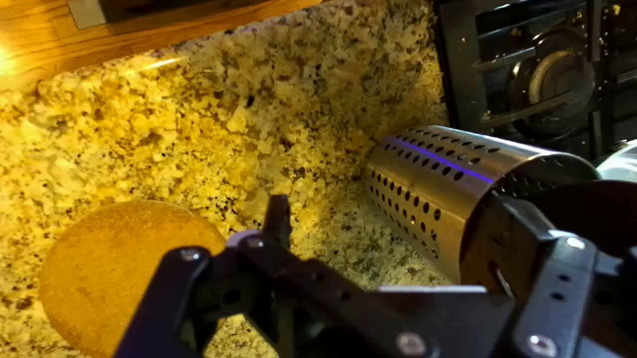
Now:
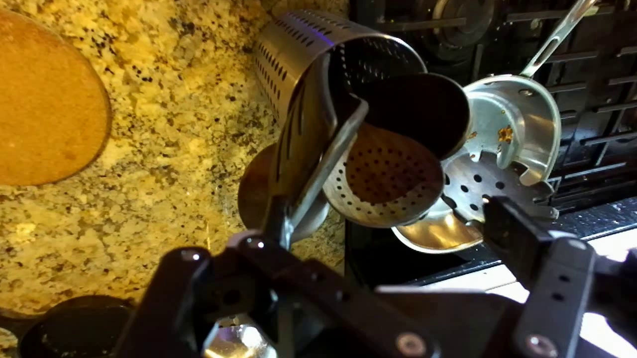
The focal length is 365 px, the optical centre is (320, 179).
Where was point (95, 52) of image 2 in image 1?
[220, 216]
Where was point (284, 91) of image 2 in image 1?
[445, 232]
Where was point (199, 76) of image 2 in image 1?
[314, 214]
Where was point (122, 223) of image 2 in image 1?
out of view
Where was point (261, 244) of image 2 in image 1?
on the gripper
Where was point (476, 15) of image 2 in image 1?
[577, 83]
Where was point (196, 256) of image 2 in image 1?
on the gripper
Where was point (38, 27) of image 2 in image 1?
[172, 208]
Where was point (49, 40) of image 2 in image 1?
[181, 217]
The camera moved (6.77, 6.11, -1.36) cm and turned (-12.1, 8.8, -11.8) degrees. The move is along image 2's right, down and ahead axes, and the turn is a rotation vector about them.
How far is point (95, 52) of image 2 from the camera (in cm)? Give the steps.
In image 1: (220, 216)
Lens distortion: small
Corrected for the turn = (220, 216) rotated by (12.1, -8.8, 11.8) degrees = (158, 110)
Shift in x = 158 - 95 = 63 px
Pixels from centre = 158 - 320 = -162 px
Depth = (focal length × move right - pixels from centre × move ahead) / shift = (365 × 6.77 - (-162) × (-1.36)) / 63 = (2471.05 - 220.32) / 63 = 2250.73 / 63 = 35.7 cm
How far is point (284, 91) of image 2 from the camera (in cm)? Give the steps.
In image 1: (445, 232)
Lens distortion: small
Corrected for the turn = (445, 232) rotated by (12.1, -8.8, 11.8) degrees = (379, 172)
Shift in x = 379 - 284 = 95 px
Pixels from centre = 379 - 320 = 59 px
Depth = (focal length × move right - pixels from centre × move ahead) / shift = (365 × 6.77 - 59 × (-1.36)) / 95 = (2471.05 - (-80.24)) / 95 = 2551.29 / 95 = 26.9 cm
